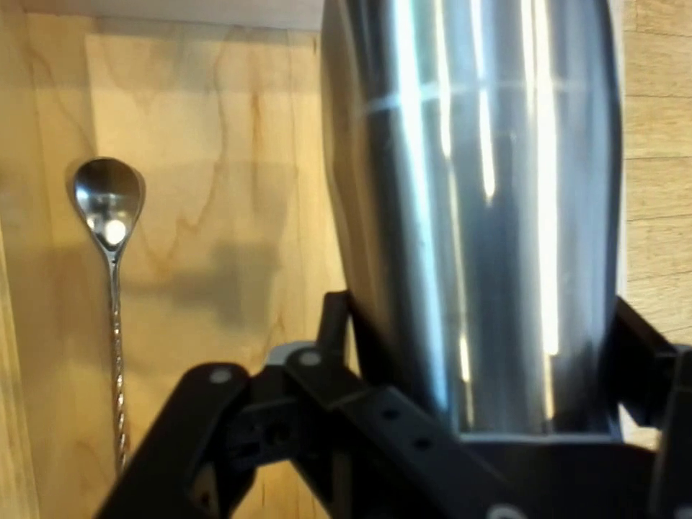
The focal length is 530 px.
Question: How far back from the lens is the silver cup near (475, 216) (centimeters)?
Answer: Roughly 12cm.

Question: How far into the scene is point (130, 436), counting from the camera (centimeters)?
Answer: Maybe 26cm.

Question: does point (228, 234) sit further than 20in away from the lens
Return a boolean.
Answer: false

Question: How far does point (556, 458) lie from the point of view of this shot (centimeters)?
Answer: Around 9cm.

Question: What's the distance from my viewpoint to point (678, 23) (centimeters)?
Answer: Approximately 112cm.

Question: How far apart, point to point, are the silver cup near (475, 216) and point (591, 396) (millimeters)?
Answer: It comes to 57mm.

